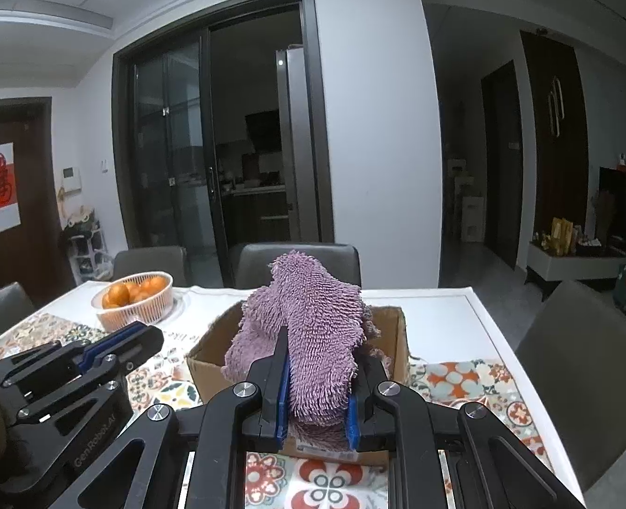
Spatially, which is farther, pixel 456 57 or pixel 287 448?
pixel 456 57

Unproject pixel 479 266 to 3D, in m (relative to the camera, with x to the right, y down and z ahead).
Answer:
(1.680, 0.121, 2.566)

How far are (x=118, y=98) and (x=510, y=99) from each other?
134.38 inches

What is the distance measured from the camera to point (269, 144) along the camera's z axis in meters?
3.541

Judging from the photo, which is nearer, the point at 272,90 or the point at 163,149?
the point at 163,149

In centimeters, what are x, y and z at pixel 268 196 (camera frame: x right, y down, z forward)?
(-55.8, -72.2, 353.4)

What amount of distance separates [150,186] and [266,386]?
7.053ft

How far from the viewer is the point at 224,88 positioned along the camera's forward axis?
3264mm

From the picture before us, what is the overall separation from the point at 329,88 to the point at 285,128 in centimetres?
43.7

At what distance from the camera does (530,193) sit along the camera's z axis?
196.4 centimetres

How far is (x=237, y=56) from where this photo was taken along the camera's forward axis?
7.931 ft

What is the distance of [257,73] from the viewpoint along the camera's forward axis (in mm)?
3064

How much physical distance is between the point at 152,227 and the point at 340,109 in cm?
154.9

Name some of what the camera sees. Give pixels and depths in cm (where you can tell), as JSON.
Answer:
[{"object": "purple fluffy cloth", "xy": [310, 334], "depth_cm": 10.1}, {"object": "open cardboard box", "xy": [208, 362]}]

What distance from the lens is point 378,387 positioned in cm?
7.8

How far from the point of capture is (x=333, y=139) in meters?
1.385

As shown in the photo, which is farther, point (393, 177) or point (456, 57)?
point (456, 57)

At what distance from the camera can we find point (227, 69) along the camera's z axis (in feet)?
9.264
